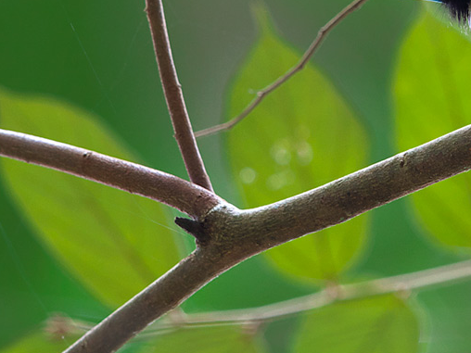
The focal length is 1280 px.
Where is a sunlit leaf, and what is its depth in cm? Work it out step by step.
Location: (297, 151)
Edge pixels: (260, 18), (327, 279)
Span in the image = √((327 - 260)² + (279 - 18)²) = 269 px
Real span ≈ 9.1 cm
Distance from the camera = focal length × real span / span in the image = 1280 × 9.1 / 269 = 43.3 cm
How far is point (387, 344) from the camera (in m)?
0.44
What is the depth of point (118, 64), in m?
0.45
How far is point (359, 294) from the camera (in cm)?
43.9
